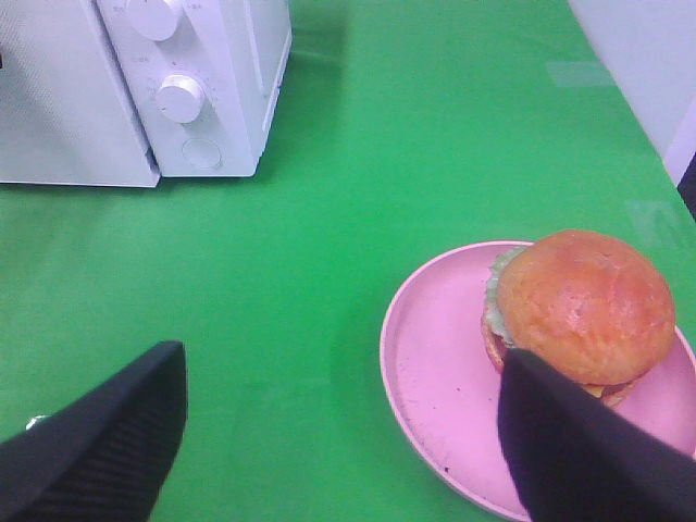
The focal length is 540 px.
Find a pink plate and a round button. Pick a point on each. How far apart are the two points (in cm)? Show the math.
Pink plate: at (440, 377), depth: about 39.0 cm
Round button: at (179, 97), depth: about 44.4 cm
Offset in the image plane: about 29.6 cm
Depth offset = 44.4 - 39.0 = 5.4 cm
Straight-line distance = sqrt(offset in the image plane^2 + depth offset^2) = sqrt(29.6^2 + 5.4^2) = 30.1 cm
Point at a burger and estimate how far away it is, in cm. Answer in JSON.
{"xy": [576, 298], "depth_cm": 31.7}
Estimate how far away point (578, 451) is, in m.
0.088
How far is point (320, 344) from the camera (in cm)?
41.8
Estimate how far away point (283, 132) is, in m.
0.593
